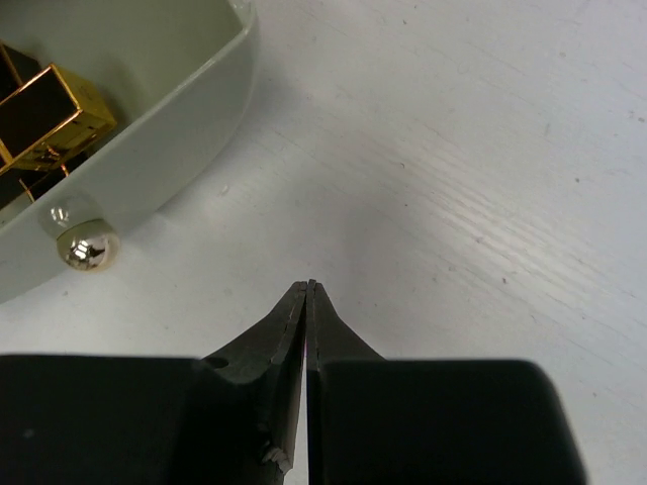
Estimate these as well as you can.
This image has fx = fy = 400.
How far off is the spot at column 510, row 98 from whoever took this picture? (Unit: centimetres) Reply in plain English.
The estimated depth of the spot at column 510, row 98 from the camera is 17.9 centimeters.
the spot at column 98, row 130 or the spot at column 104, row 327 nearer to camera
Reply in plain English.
In the depth comparison of the spot at column 98, row 130 and the spot at column 104, row 327, the closer one is the spot at column 98, row 130.
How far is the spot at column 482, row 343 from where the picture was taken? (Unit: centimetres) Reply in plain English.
Along the camera's viewing axis, the spot at column 482, row 343 is 19.1 centimeters out.
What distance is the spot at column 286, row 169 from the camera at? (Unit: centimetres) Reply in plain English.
The distance from the camera to the spot at column 286, row 169 comes out to 20.1 centimeters.
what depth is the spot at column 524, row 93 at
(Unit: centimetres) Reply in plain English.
In camera coordinates, the spot at column 524, row 93 has a depth of 17.7 centimeters.
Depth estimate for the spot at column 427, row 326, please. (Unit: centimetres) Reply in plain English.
The camera depth at the spot at column 427, row 326 is 19.5 centimeters.
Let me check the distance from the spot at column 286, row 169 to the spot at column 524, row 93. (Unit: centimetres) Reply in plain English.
distance from the spot at column 286, row 169 to the spot at column 524, row 93 is roughly 11.6 centimeters
